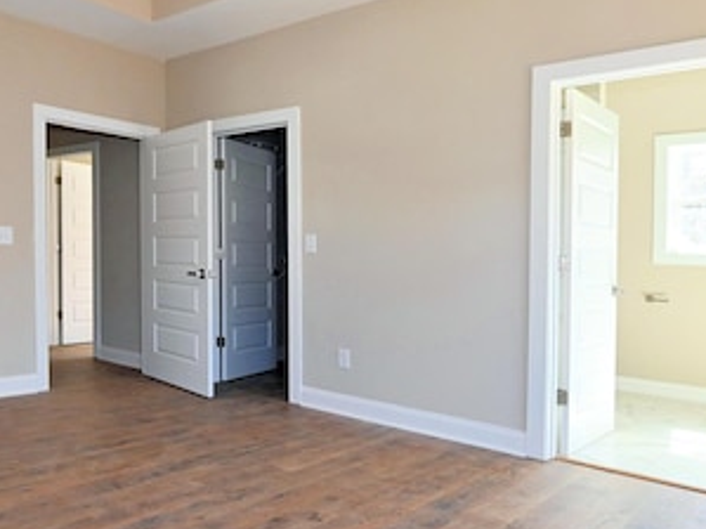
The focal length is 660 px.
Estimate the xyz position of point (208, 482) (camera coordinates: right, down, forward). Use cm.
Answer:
(-70, 105, 305)

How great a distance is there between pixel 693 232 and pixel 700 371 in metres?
1.11

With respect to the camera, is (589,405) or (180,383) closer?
(589,405)

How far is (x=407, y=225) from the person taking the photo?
4240mm

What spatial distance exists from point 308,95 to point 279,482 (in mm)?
2745

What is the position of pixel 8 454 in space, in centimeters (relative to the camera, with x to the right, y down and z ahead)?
(-185, 102, 330)

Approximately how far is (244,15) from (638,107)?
334cm

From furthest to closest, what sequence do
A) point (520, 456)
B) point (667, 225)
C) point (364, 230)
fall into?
point (667, 225)
point (364, 230)
point (520, 456)

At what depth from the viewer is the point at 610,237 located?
4.26 meters

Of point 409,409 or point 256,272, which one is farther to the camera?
point 256,272

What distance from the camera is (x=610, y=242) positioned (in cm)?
426

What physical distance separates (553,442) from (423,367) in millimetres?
869

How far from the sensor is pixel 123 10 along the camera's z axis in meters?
4.60

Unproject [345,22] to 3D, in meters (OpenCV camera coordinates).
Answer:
(-0.08, -1.59, 4.54)

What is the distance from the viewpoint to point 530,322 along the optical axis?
147 inches

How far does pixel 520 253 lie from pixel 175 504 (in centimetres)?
225

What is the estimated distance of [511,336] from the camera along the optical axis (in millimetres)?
3807

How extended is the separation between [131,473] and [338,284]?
6.49ft

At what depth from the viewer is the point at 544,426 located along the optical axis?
144 inches

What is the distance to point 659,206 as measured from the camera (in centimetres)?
575

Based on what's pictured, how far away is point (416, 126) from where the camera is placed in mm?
4211

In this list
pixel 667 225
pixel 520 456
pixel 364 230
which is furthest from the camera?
pixel 667 225

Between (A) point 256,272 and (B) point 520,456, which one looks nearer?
(B) point 520,456
